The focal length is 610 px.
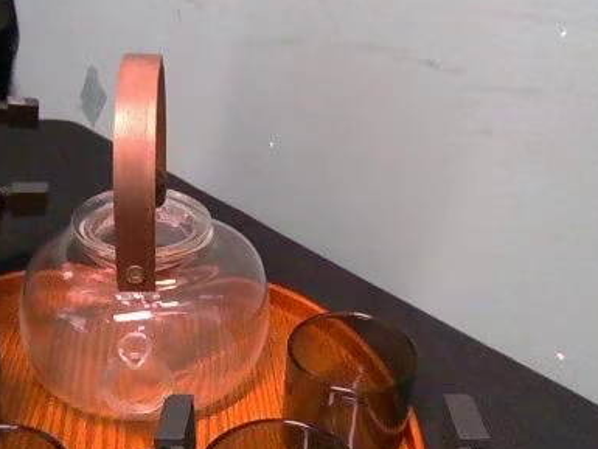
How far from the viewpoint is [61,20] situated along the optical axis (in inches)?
32.19

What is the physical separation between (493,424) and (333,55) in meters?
0.297

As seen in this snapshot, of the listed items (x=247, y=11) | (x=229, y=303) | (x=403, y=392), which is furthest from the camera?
(x=247, y=11)

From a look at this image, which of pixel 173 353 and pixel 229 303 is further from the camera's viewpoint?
pixel 229 303

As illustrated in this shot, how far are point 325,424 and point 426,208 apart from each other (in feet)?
0.685

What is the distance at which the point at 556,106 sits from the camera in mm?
366

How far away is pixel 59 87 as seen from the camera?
87.0 cm

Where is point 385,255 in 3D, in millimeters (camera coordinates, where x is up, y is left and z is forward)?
(-25, -70, 493)

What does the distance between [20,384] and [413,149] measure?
30.2 cm

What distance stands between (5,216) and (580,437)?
1.620ft

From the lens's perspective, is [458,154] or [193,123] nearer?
[458,154]

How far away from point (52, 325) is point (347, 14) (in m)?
0.309

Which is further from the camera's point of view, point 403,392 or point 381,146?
point 381,146

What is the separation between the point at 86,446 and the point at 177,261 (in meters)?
0.105

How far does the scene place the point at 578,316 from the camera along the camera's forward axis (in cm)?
38.5

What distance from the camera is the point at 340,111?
0.493 m

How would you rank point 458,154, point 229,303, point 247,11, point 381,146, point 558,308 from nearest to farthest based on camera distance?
point 229,303 → point 558,308 → point 458,154 → point 381,146 → point 247,11

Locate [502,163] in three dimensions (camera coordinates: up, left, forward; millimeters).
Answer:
(40, -133, 401)

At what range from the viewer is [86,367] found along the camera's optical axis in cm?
30.4

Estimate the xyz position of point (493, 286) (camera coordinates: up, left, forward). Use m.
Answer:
(-0.043, -0.135, 0.426)

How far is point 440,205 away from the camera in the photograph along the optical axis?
443 millimetres

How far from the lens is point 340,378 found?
349 mm

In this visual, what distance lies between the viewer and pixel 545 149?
1.239ft
